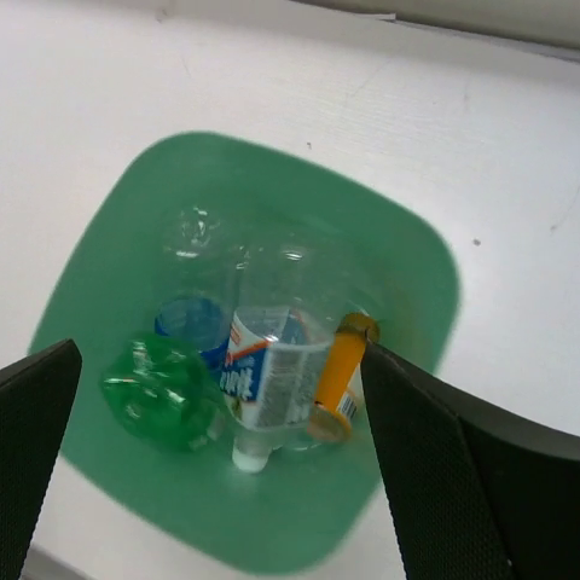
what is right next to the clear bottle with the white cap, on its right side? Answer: an orange bottle-like item with a barcode is to the right of it.
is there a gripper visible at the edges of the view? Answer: yes, on both sides
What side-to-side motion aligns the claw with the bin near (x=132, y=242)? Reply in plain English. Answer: Estimate: 2.7 inches left.
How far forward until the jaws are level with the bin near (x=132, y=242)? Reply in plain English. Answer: Close to 5.9 inches.
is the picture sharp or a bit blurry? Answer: a bit blurry
